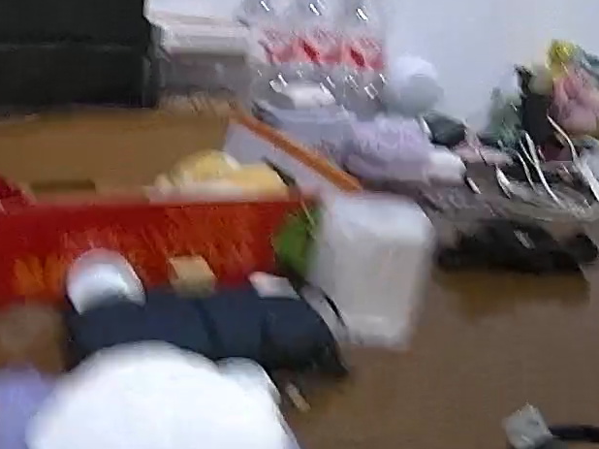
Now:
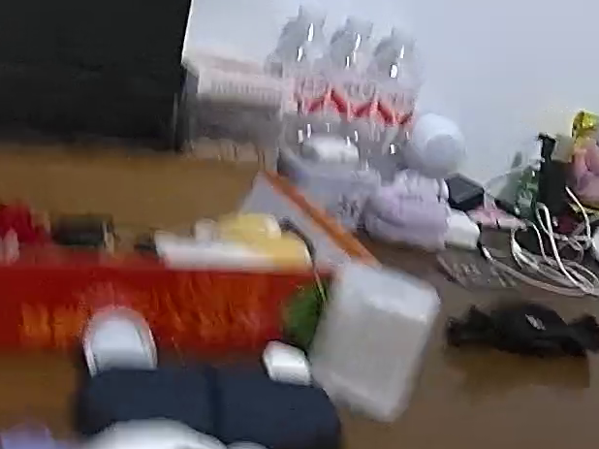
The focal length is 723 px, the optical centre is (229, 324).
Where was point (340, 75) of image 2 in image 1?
[307, 22]
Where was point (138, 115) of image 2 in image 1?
[108, 77]
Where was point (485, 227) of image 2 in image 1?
[470, 162]
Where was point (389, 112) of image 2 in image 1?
[360, 55]
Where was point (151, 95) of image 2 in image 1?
[119, 55]
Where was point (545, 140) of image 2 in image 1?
[522, 74]
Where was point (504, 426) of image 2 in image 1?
[503, 338]
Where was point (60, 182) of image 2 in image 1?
[38, 148]
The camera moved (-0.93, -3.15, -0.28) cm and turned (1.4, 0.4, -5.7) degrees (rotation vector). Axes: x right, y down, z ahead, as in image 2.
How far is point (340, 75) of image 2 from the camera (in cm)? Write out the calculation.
Same point in image 1: (307, 22)
Lens distortion: too large to triangulate
Estimated depth ≈ 79.7 cm
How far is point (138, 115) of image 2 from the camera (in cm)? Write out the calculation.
Same point in image 1: (108, 77)
Lens distortion: too large to triangulate
Estimated depth ≈ 67.1 cm
